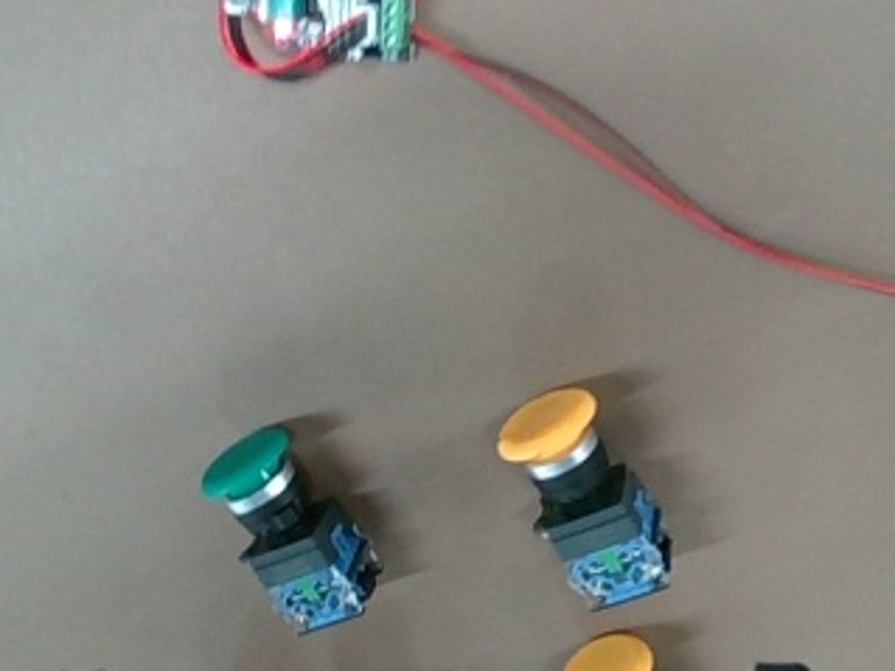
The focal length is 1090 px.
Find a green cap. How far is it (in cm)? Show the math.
Pixel: (253, 459)
Edge pixels: (208, 496), (289, 435)
Span in the image = sqrt((289 - 208)^2 + (496 - 435)^2) = 101 px
Actual span ≈ 3.8 cm
Distance = focal length * actual span / span in the image = 1090 * 3.8 / 101 = 41.0 cm
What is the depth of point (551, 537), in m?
0.396
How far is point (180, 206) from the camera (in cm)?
41.1
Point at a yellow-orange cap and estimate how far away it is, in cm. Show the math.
Pixel: (545, 425)
Edge pixels: (514, 462), (586, 390)
Span in the image = sqrt((586 - 514)^2 + (462 - 390)^2) = 102 px
Actual span ≈ 3.6 cm
Distance = focal length * actual span / span in the image = 1090 * 3.6 / 102 = 38.5 cm
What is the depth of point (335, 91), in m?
0.383
